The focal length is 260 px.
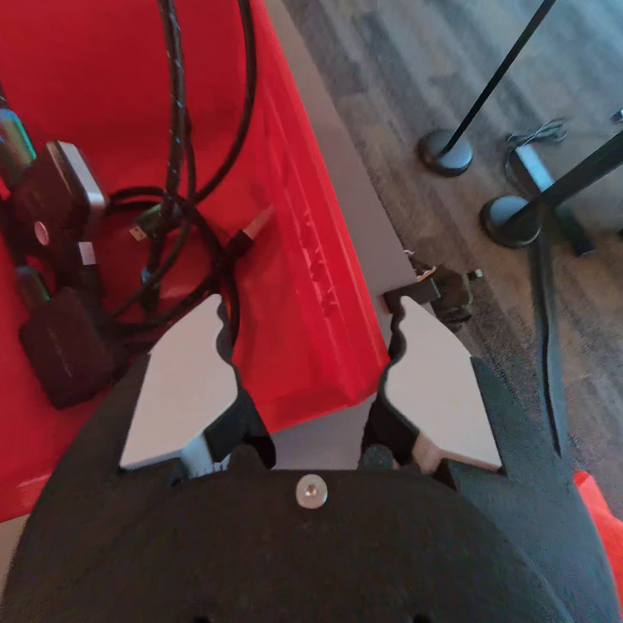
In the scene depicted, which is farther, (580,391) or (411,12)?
(411,12)

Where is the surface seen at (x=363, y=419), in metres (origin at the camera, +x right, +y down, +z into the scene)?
(0.039, 0.080, 0.193)

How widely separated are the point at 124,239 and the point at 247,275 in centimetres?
10.3

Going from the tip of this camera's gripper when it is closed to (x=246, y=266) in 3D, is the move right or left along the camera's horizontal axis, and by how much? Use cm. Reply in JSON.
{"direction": "left", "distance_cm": 5.3}

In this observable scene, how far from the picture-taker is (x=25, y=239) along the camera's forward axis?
17.5 cm

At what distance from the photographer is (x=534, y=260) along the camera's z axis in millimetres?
1077

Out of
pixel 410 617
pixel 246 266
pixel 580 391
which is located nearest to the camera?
pixel 410 617

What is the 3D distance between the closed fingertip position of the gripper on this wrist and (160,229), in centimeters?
9.6

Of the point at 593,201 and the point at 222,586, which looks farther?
the point at 593,201

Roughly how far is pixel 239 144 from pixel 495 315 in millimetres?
1121

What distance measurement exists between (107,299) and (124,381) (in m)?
0.159

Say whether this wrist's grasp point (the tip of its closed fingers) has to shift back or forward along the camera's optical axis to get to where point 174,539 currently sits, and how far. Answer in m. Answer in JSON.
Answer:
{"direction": "back", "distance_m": 0.101}

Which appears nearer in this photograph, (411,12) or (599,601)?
(599,601)

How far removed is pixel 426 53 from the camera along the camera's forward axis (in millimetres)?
1345

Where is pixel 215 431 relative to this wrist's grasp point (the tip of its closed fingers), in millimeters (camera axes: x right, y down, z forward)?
(-24, 38, -79)

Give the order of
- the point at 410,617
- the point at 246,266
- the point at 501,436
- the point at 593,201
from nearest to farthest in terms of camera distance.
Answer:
the point at 410,617, the point at 501,436, the point at 246,266, the point at 593,201

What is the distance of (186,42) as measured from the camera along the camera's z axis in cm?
19.2

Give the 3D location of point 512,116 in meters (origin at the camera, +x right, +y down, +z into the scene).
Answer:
(0.987, -0.955, 1.281)

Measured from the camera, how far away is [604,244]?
112.7 cm

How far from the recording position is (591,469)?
0.883m

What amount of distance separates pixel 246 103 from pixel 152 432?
195mm

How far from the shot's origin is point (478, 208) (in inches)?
44.24

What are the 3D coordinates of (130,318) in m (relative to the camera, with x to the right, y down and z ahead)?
(-0.136, 0.005, 0.197)

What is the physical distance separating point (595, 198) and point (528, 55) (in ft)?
2.937

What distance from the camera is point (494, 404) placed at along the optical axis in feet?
0.236

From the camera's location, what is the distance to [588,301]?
1.051 meters

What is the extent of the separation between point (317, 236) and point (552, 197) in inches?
54.99
